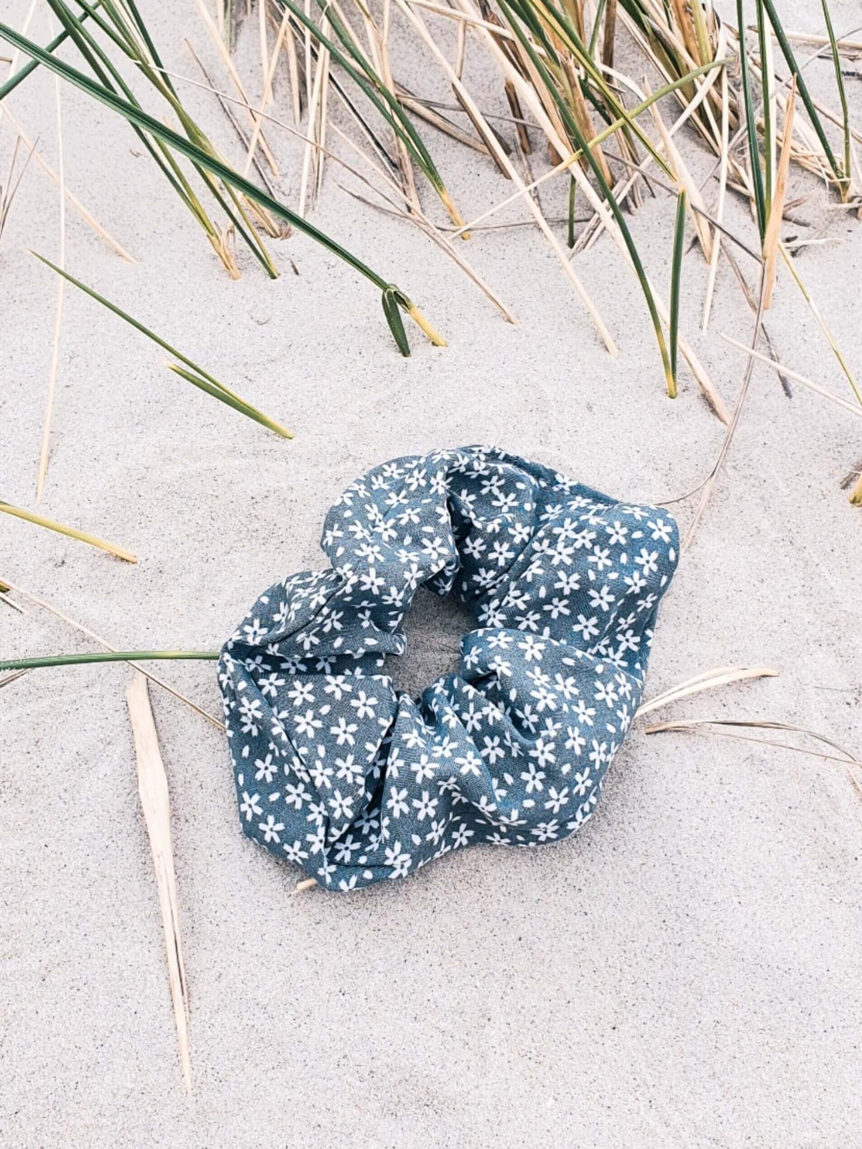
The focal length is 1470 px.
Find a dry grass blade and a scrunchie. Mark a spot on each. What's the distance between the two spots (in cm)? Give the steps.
Dry grass blade: pixel (161, 852), depth ~ 33.4 cm
Scrunchie: pixel (470, 719), depth ~ 33.9 cm
Difference in the image plane ~ 7.6 cm
Depth difference = 33.9 - 33.4 = 0.5 cm
Straight-line distance = sqrt(difference in the image plane**2 + depth difference**2) = sqrt(7.6**2 + 0.5**2) = 7.6 cm
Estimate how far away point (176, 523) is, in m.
0.376
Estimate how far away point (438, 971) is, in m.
0.329
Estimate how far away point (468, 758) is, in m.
0.331
